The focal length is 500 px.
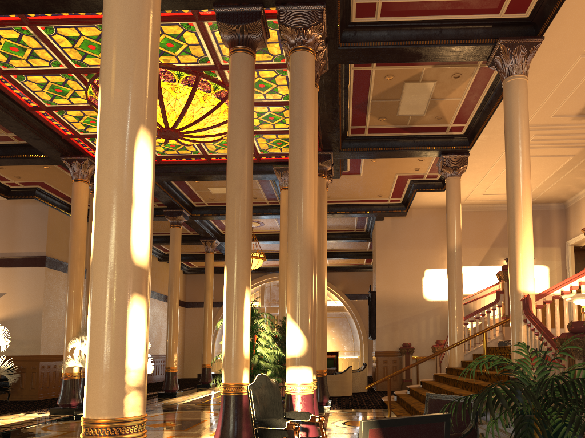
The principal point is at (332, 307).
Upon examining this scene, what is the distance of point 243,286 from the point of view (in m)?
6.40

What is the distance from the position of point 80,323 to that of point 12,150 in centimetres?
439

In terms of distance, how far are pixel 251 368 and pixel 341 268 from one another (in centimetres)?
2128

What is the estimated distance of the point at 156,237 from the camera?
2038 centimetres

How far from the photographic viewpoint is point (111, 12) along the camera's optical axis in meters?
3.08

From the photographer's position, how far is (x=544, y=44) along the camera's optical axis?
8.18 meters

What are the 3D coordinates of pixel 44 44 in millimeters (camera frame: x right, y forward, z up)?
(-4572, 7801, 4140)

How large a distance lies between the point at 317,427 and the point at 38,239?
41.2ft

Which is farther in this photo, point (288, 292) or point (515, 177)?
point (515, 177)

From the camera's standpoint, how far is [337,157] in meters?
11.7

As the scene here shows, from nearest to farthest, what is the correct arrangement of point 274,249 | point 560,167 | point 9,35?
point 9,35 → point 560,167 → point 274,249

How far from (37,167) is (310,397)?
1106cm

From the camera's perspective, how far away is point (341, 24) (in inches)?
286

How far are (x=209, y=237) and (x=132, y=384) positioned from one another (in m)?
17.3

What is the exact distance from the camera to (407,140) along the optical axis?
11325mm

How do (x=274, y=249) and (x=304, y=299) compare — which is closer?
(x=304, y=299)

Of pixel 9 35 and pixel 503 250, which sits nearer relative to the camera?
pixel 9 35

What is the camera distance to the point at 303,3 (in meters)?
6.54

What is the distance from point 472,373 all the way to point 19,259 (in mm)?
13741

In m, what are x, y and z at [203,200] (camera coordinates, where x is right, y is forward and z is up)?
(-4.12, 15.81, 3.41)

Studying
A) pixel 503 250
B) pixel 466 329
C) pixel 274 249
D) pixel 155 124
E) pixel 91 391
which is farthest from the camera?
pixel 274 249

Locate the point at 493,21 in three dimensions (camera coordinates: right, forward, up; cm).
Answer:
(234, 736, 424)

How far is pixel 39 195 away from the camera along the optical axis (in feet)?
48.2
